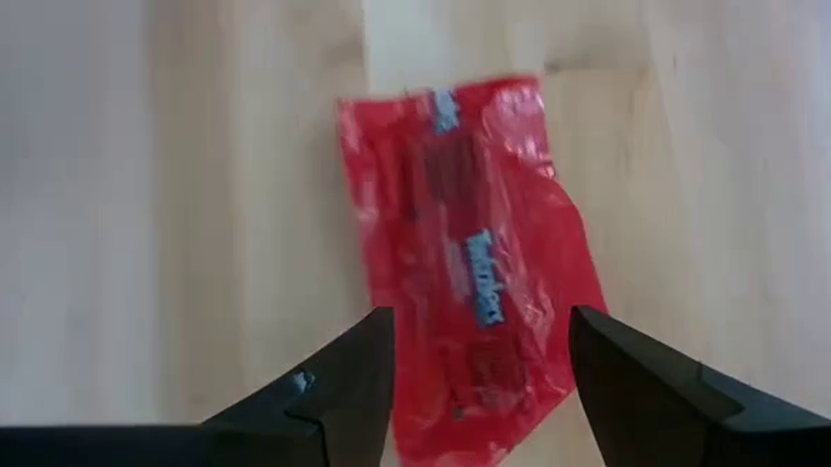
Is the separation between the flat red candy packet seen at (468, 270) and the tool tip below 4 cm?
Yes
